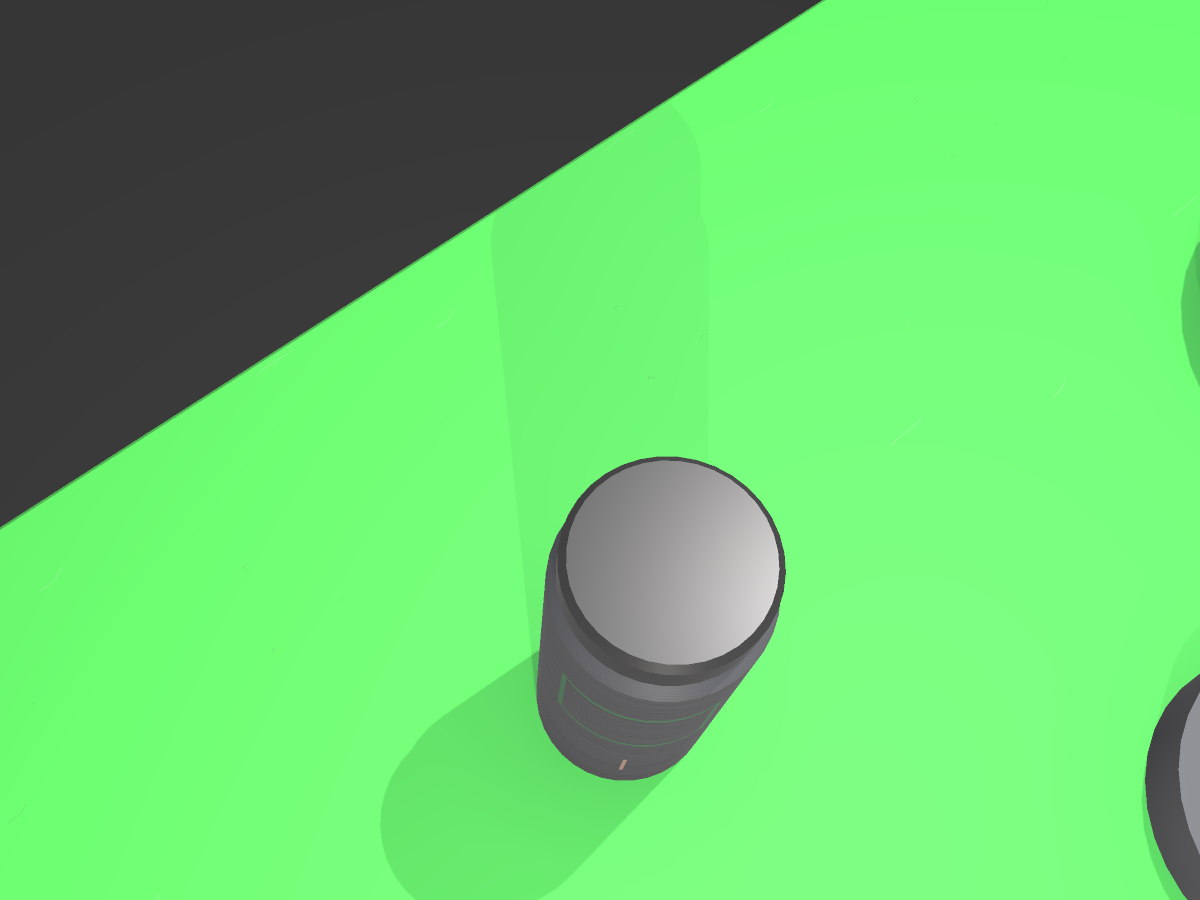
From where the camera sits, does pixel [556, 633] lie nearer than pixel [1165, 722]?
yep

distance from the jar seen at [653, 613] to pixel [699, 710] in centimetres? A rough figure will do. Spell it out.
four centimetres

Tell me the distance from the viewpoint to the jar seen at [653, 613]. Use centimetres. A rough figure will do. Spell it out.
twenty-nine centimetres

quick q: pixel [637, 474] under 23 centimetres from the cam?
nope

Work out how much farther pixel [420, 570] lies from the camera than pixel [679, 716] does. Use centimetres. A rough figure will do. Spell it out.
thirteen centimetres

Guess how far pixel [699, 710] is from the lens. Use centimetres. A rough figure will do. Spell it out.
thirty-two centimetres

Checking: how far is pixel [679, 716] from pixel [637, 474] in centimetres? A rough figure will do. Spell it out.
seven centimetres

